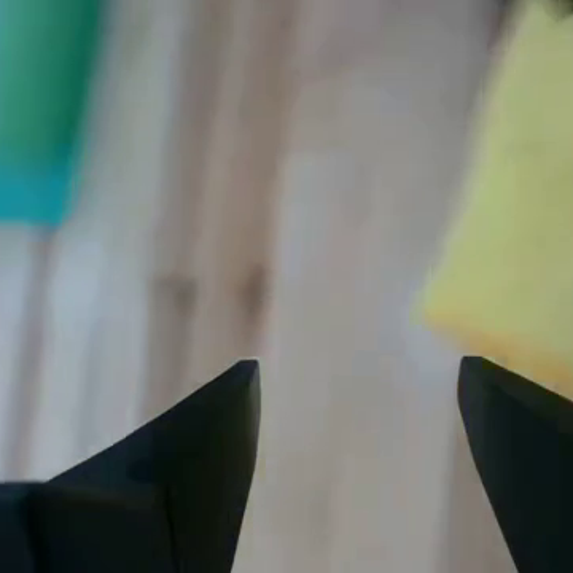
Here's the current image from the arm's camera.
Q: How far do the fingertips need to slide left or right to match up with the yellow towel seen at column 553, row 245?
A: Right by 6.7 cm
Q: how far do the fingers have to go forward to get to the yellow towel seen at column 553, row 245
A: 6.2 cm
